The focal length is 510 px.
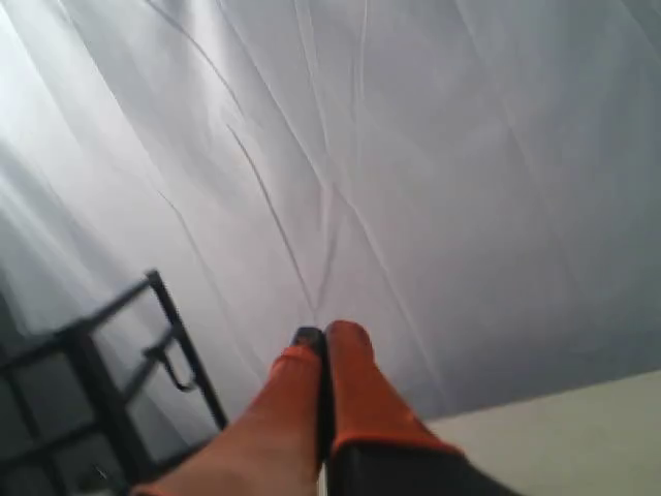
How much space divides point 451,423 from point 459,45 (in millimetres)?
514

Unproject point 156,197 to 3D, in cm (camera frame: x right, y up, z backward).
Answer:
(-29.3, 4.8, -86.8)

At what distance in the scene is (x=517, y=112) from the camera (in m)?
0.667

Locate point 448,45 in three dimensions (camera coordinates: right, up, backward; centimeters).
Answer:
(15.6, 23.6, -66.9)

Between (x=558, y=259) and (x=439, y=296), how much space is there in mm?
171

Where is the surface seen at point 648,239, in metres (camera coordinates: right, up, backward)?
(0.411, -0.017, -0.662)

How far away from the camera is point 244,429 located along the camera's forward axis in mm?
74

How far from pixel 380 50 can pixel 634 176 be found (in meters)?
0.364

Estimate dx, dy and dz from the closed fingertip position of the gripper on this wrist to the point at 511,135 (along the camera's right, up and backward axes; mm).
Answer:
(242, 152, -557)

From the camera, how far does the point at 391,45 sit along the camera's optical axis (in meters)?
0.689

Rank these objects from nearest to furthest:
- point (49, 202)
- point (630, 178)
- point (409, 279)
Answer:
1. point (630, 178)
2. point (409, 279)
3. point (49, 202)

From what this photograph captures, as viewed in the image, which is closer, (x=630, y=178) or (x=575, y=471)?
(x=575, y=471)

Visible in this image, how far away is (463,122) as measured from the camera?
68.9 centimetres

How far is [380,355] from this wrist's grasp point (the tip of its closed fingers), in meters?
0.725

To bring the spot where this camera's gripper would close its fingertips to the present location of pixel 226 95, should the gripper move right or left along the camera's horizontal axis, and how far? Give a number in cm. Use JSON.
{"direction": "left", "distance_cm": 15.6}

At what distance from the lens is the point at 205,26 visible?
75.8 cm

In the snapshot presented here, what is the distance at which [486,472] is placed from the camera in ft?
1.968

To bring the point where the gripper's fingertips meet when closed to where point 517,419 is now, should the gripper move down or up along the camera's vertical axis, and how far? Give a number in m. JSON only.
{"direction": "down", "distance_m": 0.219}

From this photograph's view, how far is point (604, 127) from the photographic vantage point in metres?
0.643

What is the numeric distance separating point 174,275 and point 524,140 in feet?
2.004

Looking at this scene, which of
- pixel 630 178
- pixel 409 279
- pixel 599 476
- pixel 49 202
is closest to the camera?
pixel 599 476

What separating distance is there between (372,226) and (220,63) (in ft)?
1.098

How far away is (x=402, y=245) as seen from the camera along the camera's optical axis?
0.761 m

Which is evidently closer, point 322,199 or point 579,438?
point 579,438

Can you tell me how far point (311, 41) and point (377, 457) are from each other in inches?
28.08

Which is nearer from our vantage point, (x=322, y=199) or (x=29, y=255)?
(x=322, y=199)

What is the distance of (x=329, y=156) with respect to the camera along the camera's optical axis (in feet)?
2.484
